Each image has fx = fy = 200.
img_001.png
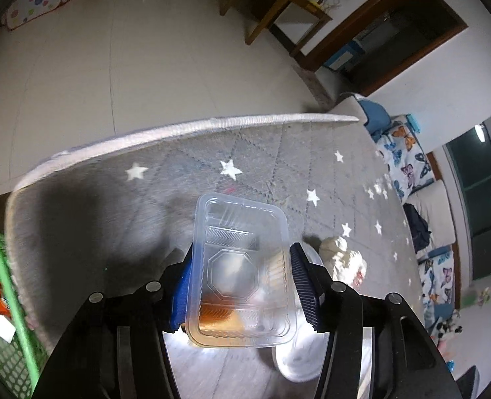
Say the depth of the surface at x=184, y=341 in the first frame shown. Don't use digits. twelve centimetres
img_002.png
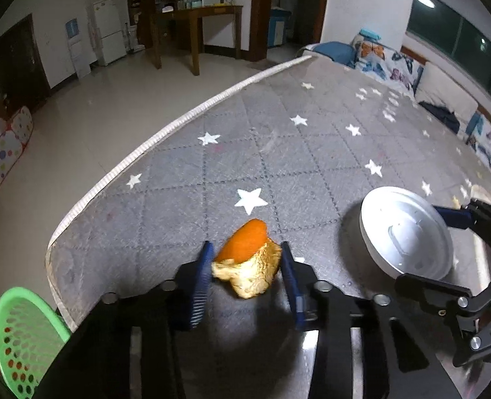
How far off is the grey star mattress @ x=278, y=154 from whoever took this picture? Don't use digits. twenty centimetres
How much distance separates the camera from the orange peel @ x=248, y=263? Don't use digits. eleven centimetres
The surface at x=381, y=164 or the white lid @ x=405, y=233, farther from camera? the surface at x=381, y=164
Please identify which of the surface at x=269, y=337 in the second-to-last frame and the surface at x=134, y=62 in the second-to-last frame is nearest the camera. the surface at x=269, y=337 in the second-to-last frame
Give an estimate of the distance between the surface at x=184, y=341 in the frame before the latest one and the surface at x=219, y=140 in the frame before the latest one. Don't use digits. eighteen centimetres
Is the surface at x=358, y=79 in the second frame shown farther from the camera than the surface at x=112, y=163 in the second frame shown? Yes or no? no
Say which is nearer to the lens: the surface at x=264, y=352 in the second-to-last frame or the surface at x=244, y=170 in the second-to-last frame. the surface at x=264, y=352 in the second-to-last frame
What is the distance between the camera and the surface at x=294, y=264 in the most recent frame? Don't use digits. ten centimetres
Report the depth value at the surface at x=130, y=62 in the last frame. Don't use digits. two hundred forty-three centimetres
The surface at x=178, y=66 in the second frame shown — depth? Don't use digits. two hundred eight centimetres
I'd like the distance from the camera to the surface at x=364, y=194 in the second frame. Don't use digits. eighteen centimetres
